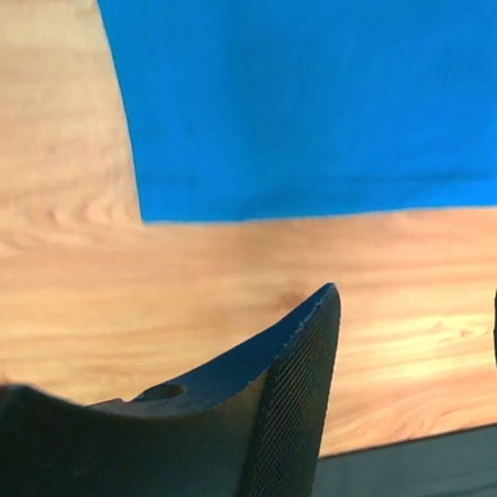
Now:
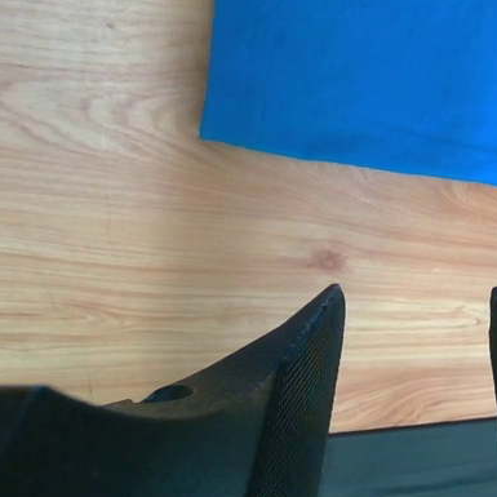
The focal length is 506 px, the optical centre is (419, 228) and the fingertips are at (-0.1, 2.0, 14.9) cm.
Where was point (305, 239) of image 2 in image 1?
[266, 287]
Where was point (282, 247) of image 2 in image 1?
[247, 297]
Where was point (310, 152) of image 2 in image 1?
[249, 214]
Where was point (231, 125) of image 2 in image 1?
[167, 206]
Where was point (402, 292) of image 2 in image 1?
[374, 317]
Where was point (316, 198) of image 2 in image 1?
[267, 251]
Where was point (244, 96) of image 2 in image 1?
[171, 181]
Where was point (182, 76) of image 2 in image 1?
[120, 175]
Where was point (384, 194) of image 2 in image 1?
[329, 236]
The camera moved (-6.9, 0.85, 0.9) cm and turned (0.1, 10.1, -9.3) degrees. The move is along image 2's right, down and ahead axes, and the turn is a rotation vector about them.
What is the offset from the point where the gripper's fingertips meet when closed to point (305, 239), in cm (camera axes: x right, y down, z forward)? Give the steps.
Match in image 1: (266, 287)
Lens distortion: small
Corrected for the turn = (266, 287) rotated by (-0.1, -10.1, 9.3) degrees = (154, 257)
Shift in x = 154 - 305 = -151 px
Pixels from centre = 154 - 419 = -265 px
Depth = (focal length × move right - pixels from centre × move ahead) / shift = (506 × (-6.9) - (-265) × 0.9) / (-151) = (-3491.4 - (-238.5)) / (-151) = -3252.9 / (-151) = 21.5 cm
Right of the camera = (x - centre x) × depth / focal length = (305 - 419) × 21.5 / 506 = -4.8 cm
Down from the camera = (y - centre y) × depth / focal length = (239 - 228) × 21.5 / 506 = 0.5 cm
From the fingertips = (right, down, depth) - fingertips = (-4.8, 0.5, 21.5) - (-0.1, 2.0, 14.9) = (-4.7, -1.5, 6.6) cm
Would the fingertips close on that exact spot? no
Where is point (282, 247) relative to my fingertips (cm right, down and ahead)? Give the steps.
Match in image 1: (247, 297)
Lens distortion: small
Corrected for the turn = (247, 297) rotated by (-0.1, -10.1, 9.3) degrees = (130, 265)
Shift in x = 130 - 282 = -152 px
Pixels from centre = 130 - 419 = -289 px
Depth = (focal length × move right - pixels from centre × move ahead) / shift = (506 × (-6.9) - (-289) × 0.9) / (-152) = (-3491.4 - (-260.1)) / (-152) = -3231.3 / (-152) = 21.3 cm
Right of the camera = (x - centre x) × depth / focal length = (282 - 419) × 21.3 / 506 = -5.8 cm
Down from the camera = (y - centre y) × depth / focal length = (247 - 228) × 21.3 / 506 = 0.8 cm
From the fingertips = (right, down, depth) - fingertips = (-5.8, 0.8, 21.3) - (-0.1, 2.0, 14.9) = (-5.7, -1.2, 6.4) cm
Would the fingertips close on that exact spot? no
